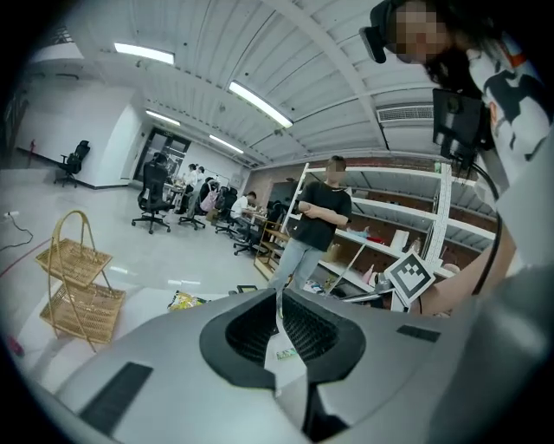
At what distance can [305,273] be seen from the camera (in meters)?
1.165

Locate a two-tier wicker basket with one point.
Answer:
(78, 290)

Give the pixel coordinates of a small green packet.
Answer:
(286, 354)

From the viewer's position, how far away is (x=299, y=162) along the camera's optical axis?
331.6 cm

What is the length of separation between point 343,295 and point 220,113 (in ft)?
15.012

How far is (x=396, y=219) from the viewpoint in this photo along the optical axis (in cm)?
131.8

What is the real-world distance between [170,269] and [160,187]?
1.224 meters

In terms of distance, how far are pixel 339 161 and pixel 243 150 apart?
13.349 feet

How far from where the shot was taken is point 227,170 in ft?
15.872

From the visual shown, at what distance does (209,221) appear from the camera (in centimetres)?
356.0

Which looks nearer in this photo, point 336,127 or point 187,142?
point 336,127

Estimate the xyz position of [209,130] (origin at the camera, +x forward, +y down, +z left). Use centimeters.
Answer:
(330.0, -296.8, 216.3)

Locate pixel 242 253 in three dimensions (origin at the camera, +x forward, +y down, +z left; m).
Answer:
(2.401, 0.546, 0.684)

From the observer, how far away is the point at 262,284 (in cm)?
164.3

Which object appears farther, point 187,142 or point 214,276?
point 187,142

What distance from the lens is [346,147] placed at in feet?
7.964

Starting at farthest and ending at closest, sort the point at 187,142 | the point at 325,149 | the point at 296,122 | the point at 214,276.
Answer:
the point at 187,142 > the point at 325,149 > the point at 296,122 > the point at 214,276

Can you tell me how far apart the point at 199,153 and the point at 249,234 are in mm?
4298

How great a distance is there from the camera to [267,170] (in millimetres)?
4629
